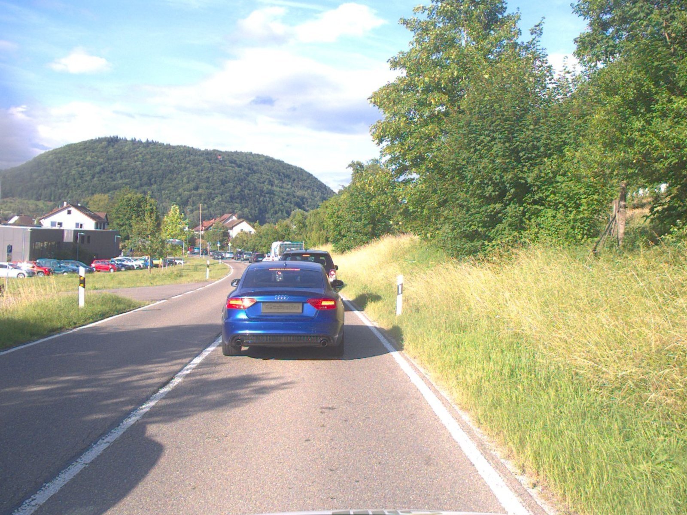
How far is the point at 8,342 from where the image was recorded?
1106 cm

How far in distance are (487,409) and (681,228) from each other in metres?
7.46

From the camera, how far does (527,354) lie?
27.4 ft

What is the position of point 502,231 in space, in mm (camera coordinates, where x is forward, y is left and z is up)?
(23696, -5439, 850)

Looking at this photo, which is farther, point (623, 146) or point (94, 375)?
point (623, 146)

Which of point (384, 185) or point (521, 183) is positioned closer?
point (521, 183)

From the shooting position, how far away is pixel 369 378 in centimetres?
863

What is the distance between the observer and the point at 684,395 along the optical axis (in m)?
6.11

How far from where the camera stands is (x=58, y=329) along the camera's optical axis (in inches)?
525

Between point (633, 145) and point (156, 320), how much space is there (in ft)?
34.3

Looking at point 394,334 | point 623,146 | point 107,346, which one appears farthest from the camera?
point 394,334

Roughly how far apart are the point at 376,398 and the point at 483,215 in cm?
1703

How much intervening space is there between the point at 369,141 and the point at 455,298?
17.8 metres

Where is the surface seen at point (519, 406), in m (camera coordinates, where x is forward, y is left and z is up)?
(6.52, -1.66, -1.33)

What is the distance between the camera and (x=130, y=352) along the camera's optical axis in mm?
10594

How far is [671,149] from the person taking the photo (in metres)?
12.2

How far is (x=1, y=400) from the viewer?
7.18 metres

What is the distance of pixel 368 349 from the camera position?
1126 cm

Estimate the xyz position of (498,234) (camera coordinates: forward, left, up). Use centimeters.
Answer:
(2361, -530, 77)

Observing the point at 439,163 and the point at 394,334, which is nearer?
the point at 394,334

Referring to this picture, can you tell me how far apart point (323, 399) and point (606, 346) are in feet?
10.9

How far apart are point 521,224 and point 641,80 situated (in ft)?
39.9

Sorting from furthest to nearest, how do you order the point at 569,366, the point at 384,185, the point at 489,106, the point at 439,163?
1. the point at 384,185
2. the point at 439,163
3. the point at 489,106
4. the point at 569,366
